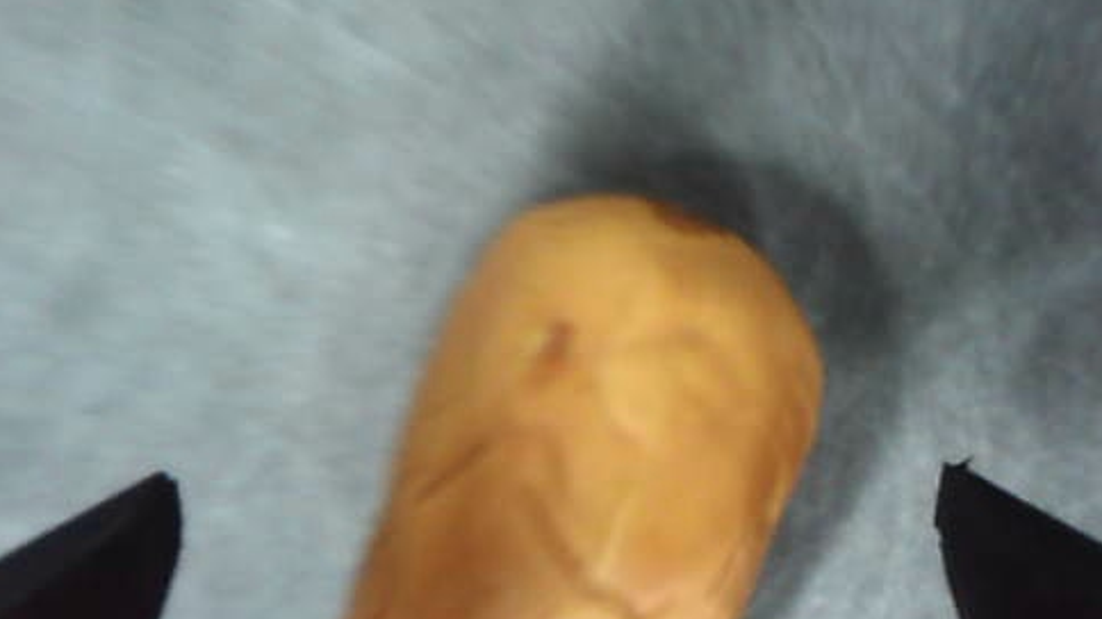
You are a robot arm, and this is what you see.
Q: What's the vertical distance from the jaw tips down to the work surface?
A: The drop is 3 cm.
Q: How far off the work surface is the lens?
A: It's 15 cm up.
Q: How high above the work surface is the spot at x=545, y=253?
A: Its height is 3 cm.
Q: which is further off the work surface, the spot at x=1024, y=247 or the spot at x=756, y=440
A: It's the spot at x=756, y=440.
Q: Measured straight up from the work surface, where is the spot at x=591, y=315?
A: Its height is 4 cm.
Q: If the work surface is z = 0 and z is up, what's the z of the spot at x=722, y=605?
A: It's 4 cm up.
